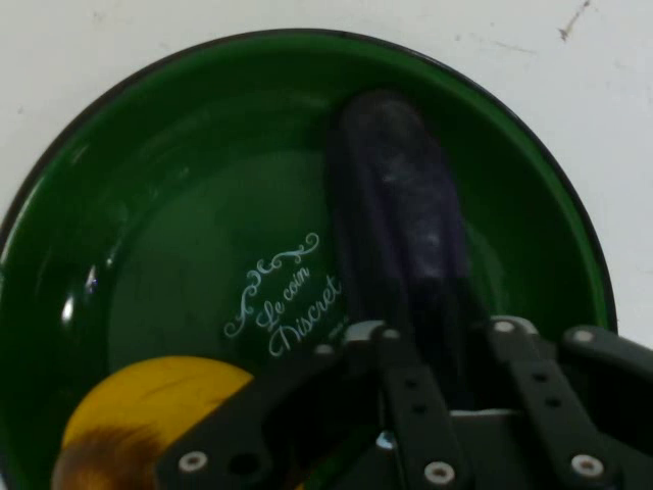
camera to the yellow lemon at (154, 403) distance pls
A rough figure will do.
About 0.18 m.
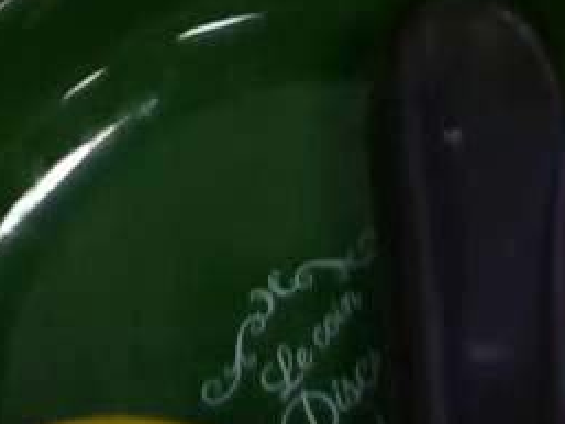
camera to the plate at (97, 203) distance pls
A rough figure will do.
About 0.30 m.
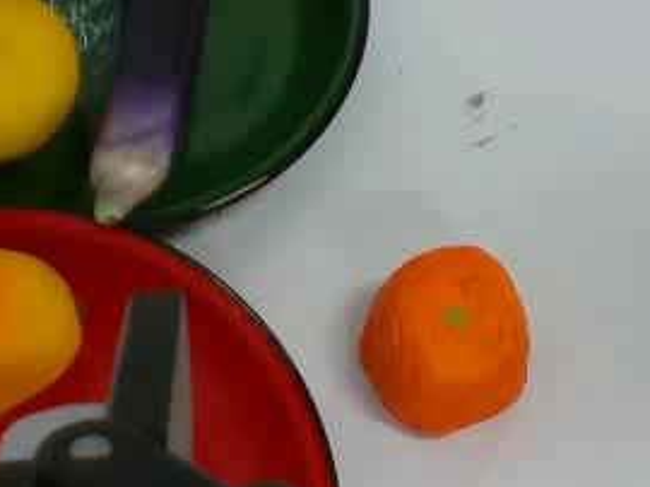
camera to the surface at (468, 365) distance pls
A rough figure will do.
About 0.50 m.
